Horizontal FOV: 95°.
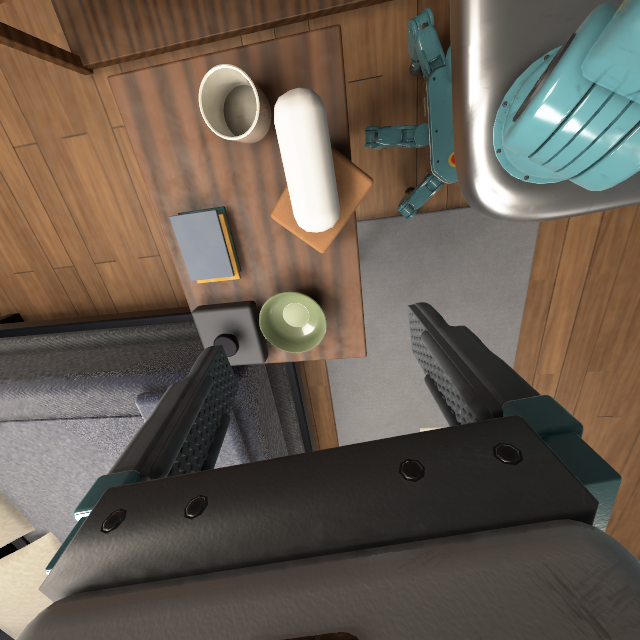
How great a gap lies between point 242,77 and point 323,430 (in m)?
1.910

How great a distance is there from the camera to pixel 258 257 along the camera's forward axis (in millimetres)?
611

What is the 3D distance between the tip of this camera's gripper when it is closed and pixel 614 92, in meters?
0.302

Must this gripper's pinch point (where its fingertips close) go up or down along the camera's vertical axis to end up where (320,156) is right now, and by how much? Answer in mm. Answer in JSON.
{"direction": "up", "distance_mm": 228}

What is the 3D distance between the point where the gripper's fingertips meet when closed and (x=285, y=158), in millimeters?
336

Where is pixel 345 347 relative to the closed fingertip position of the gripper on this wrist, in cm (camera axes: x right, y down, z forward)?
(6.1, 5.0, 53.6)

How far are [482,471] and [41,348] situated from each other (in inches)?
75.03

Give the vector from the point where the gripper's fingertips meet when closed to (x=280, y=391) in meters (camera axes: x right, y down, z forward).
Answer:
(-0.185, 0.321, 1.222)

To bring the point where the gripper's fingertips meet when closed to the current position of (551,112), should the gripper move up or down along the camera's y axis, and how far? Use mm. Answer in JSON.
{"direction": "up", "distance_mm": 188}

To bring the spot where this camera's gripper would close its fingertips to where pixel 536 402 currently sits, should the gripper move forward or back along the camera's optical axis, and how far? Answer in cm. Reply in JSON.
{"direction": "back", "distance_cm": 8.0}

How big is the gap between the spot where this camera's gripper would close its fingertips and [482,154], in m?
0.446

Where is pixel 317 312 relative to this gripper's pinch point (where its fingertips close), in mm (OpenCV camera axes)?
(-5, -31, 484)

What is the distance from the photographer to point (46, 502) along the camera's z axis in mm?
1409

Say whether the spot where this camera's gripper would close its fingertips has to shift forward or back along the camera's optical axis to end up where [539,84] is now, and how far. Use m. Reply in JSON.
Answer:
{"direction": "forward", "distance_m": 0.099}

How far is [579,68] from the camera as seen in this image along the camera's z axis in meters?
0.224

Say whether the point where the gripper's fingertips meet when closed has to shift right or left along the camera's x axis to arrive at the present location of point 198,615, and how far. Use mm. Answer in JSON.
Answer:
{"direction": "left", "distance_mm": 17}

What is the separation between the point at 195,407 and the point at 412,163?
140.4cm

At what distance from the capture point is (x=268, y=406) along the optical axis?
1.253 meters

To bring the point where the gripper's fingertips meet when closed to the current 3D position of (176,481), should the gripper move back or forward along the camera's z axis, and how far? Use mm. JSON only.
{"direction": "back", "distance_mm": 88}

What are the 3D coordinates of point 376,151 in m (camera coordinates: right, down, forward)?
(0.239, -0.712, 1.238)
